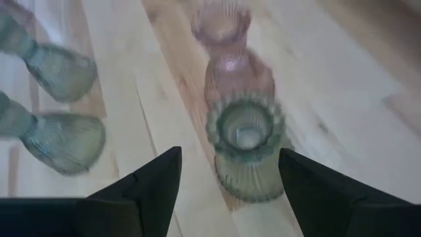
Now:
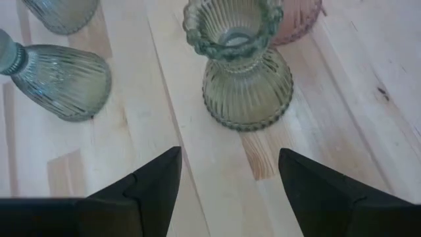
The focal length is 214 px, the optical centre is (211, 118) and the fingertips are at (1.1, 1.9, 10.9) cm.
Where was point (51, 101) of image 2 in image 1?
[53, 157]
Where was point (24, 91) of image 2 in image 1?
[30, 150]
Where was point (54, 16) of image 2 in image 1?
[59, 88]
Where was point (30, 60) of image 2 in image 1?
[39, 126]
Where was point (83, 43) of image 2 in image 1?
[82, 108]
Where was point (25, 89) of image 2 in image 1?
[32, 149]
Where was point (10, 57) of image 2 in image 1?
[25, 124]
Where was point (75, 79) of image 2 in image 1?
[75, 138]
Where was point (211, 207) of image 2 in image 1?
out of view
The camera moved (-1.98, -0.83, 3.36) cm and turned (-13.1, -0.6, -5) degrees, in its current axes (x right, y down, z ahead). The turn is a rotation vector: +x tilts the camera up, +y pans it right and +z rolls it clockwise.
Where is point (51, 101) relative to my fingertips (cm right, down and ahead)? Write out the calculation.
Match in image 1: (53, 157)
Lens distortion: small
Corrected for the turn = (53, 157) rotated by (13.1, 0.6, 5) degrees = (57, 94)
Shift in y = 94 − 101 = -7 px, too small to triangulate
Depth by eye ≈ 17.7 cm
Right of the camera ≈ -13.4 cm
Down from the camera ≈ -1.5 cm
Offset = (right, down, depth) − fingertips = (-13.4, -1.5, 17.7) − (1.1, 1.9, 10.9) = (-14.5, -3.4, 6.8) cm
If I closed now, would that point be between the fingertips? no
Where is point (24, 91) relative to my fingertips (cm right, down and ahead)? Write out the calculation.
Match in image 1: (30, 150)
Lens distortion: small
Corrected for the turn = (30, 150) rotated by (13.1, 0.6, 5) degrees = (34, 85)
Shift in x = 34 − 24 = 10 px
Pixels from centre = 34 − 211 = -177 px
Depth = (focal length × move right − pixels from centre × move ahead) ÷ shift = (214 × (-1.98) − (-177) × 3.36) ÷ 10 = (-423.72 − (-594.72)) ÷ 10 = 171 ÷ 10 = 17.1 cm
Right of the camera ≈ -15.2 cm
Down from the camera ≈ -2.2 cm
Offset = (right, down, depth) − fingertips = (-15.2, -2.2, 17.1) − (1.1, 1.9, 10.9) = (-16.3, -4.1, 6.2) cm
If I closed now, would that point be between the fingertips? no
